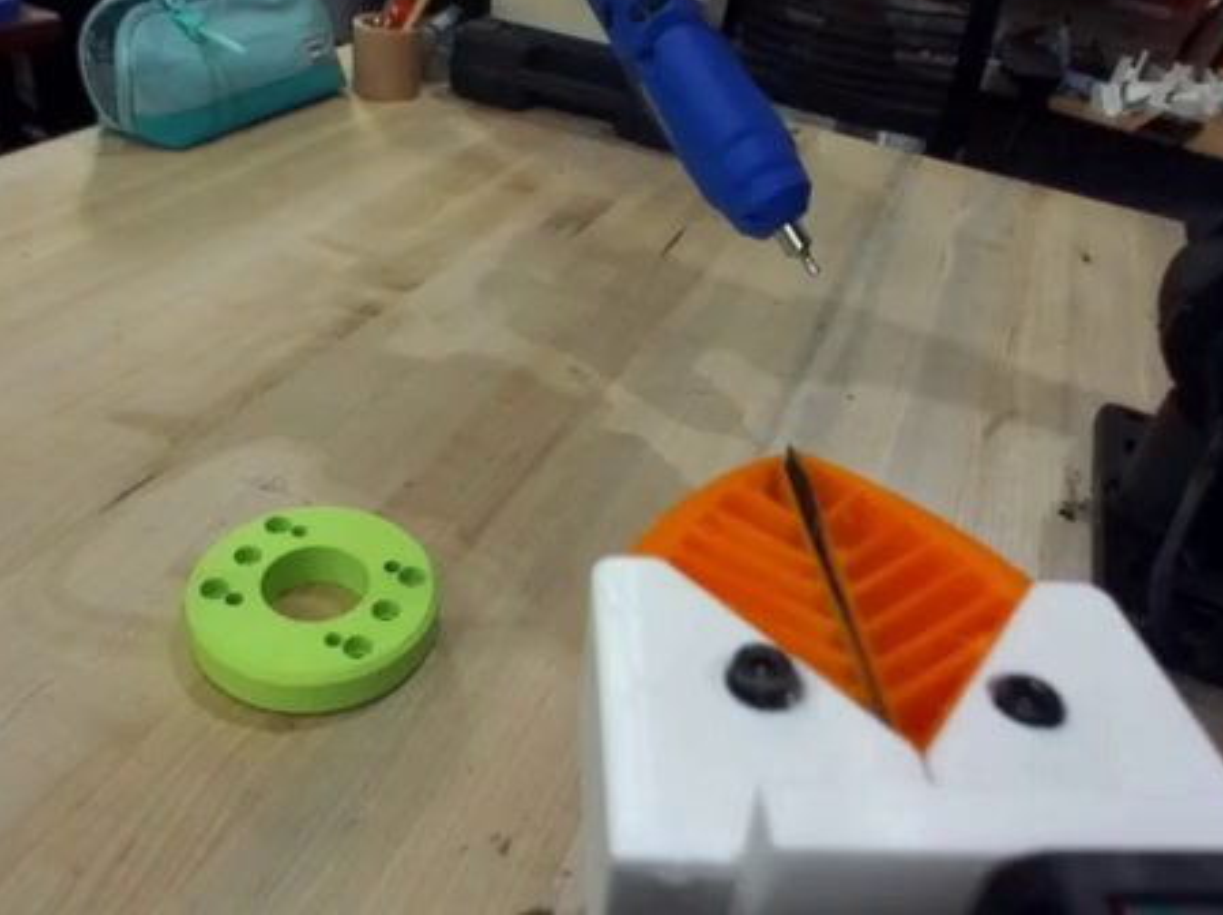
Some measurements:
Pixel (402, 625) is 2 centimeters above the work surface.
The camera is 28 centimeters above the work surface.
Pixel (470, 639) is 0 centimeters above the work surface.
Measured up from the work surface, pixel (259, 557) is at 2 centimeters.
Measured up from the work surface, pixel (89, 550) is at 0 centimeters.
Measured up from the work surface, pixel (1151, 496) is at 3 centimeters.
